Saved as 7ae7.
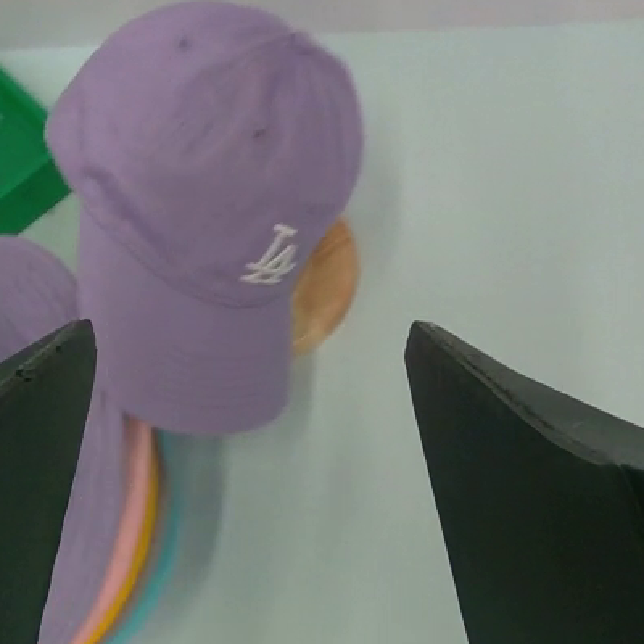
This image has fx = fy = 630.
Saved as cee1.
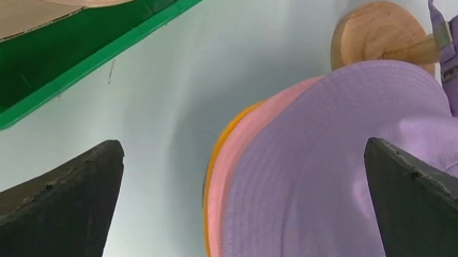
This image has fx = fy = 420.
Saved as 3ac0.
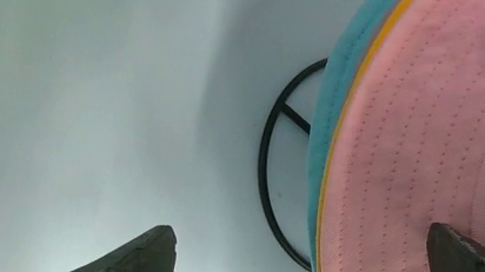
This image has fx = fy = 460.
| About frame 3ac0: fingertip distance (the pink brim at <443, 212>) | 5 cm |
